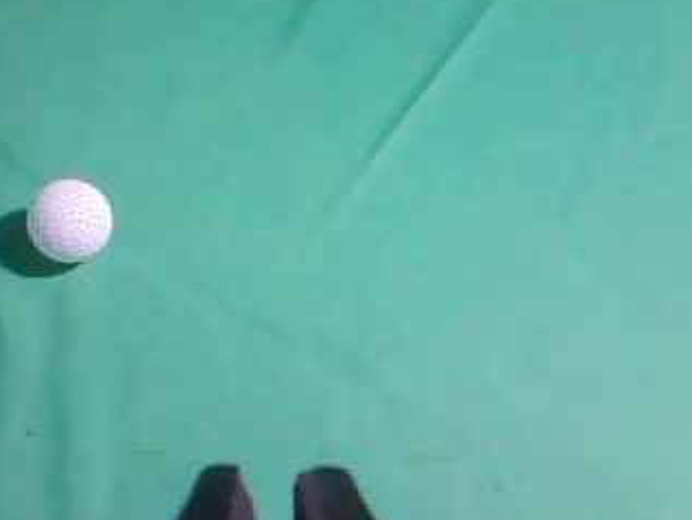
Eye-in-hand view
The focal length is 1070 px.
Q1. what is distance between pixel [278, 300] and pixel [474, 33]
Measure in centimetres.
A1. 21.4 cm

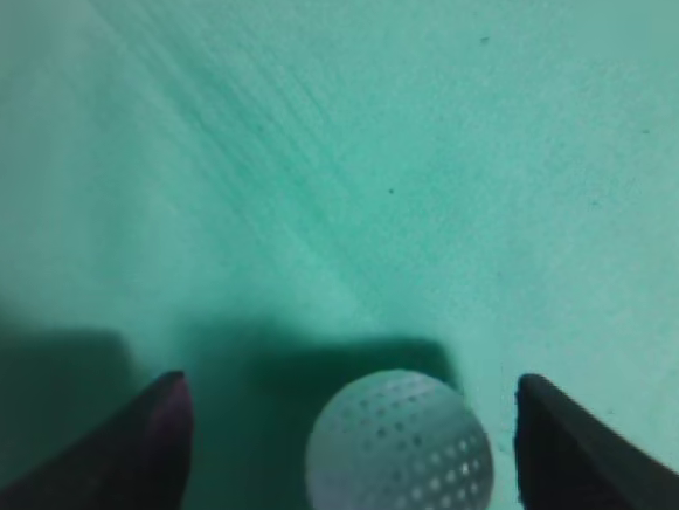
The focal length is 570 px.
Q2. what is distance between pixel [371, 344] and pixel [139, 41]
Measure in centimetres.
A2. 11.0 cm

